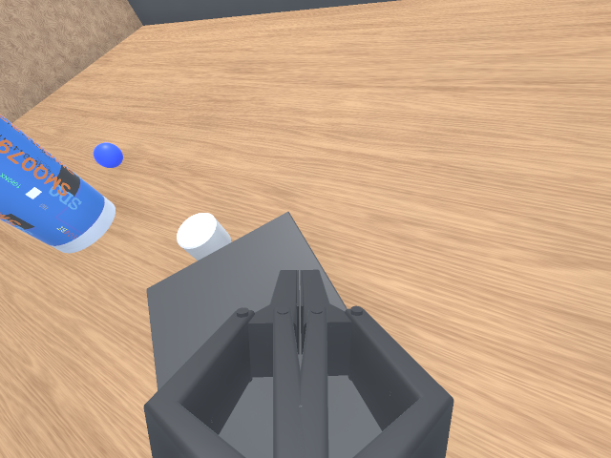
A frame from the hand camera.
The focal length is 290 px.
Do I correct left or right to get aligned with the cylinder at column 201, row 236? Left
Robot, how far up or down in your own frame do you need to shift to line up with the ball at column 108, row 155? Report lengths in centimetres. Up by 7.3 centimetres
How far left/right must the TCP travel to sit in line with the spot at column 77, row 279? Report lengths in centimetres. Left by 21.0 centimetres
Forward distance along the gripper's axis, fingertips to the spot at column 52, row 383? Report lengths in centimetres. 4.1 centimetres
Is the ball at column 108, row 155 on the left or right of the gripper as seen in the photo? Left
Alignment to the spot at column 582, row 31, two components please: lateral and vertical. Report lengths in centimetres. Right by 28.9 centimetres, up by 19.3 centimetres
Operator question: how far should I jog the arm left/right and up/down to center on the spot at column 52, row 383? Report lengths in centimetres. Left by 18.6 centimetres, down by 9.5 centimetres
